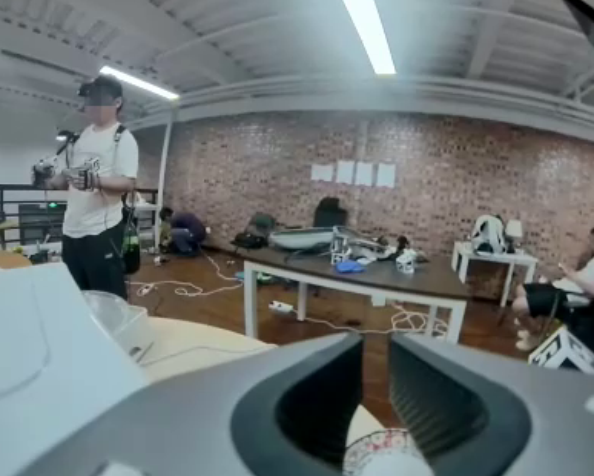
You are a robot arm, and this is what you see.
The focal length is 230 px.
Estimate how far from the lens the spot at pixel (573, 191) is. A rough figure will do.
60 in

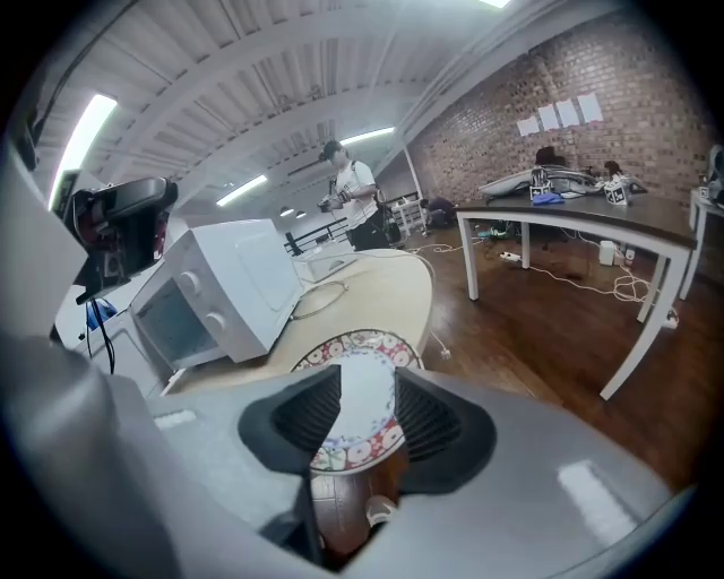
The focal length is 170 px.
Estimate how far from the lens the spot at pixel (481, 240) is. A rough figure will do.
84 in

